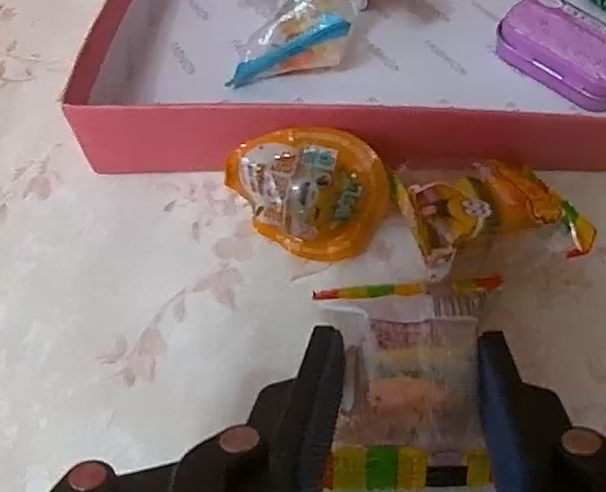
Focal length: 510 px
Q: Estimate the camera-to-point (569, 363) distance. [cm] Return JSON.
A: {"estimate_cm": 13}
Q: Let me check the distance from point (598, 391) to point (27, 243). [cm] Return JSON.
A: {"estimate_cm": 18}
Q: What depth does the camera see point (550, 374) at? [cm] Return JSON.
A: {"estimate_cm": 13}
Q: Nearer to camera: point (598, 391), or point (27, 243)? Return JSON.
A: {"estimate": "point (598, 391)"}
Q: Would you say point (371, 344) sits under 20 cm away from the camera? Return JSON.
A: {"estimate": true}
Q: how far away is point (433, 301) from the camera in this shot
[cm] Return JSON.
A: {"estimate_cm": 12}
